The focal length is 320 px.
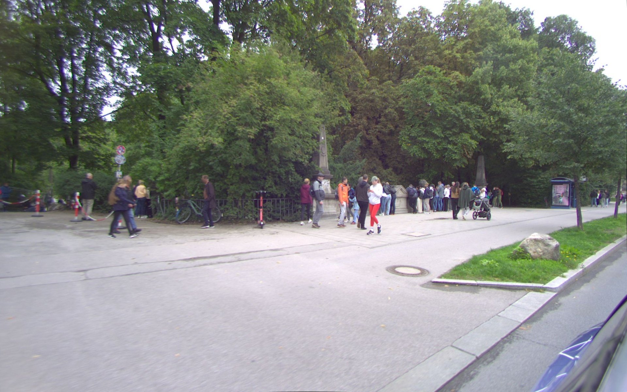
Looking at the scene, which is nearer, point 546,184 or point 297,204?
point 297,204

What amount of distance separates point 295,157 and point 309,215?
2306mm

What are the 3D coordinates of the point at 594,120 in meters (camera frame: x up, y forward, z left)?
(2.19, 10.25, -9.01)

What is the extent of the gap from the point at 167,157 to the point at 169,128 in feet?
5.94

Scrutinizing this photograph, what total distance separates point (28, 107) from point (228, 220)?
19.4m

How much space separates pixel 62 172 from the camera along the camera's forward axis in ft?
60.0

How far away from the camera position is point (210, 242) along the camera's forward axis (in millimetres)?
7950

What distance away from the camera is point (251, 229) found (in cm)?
1045

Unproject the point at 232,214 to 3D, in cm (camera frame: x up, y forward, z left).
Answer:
(-85, 1265, 301)

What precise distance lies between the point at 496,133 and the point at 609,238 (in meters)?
17.5

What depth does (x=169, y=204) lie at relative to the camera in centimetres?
1299

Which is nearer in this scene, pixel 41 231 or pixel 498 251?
pixel 498 251

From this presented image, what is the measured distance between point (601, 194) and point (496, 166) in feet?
34.8

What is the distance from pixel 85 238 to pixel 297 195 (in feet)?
24.8

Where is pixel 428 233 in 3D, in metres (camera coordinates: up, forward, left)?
(-1.22, 9.95, -3.65)

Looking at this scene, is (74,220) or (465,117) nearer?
(74,220)

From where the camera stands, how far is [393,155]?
93.6 feet

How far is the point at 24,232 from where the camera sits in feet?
28.2

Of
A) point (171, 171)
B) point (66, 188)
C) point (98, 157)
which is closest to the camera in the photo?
point (171, 171)

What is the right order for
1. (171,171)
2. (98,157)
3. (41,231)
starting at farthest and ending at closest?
(98,157)
(171,171)
(41,231)

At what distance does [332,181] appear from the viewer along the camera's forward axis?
53.9 ft

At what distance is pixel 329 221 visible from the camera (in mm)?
12652

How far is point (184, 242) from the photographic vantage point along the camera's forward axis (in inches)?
308
